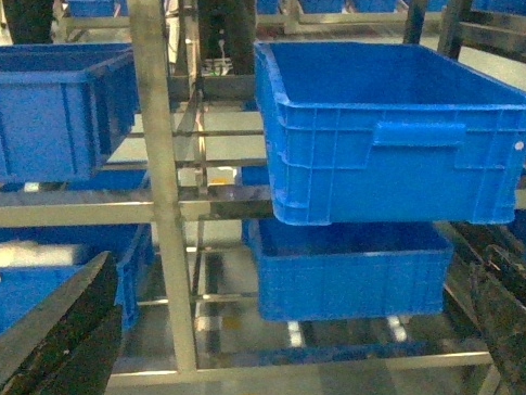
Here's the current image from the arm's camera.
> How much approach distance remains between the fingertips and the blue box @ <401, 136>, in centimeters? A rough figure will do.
36 centimeters.
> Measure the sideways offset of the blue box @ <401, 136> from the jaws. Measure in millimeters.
149 millimeters right.
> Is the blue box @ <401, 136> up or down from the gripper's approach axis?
Down.
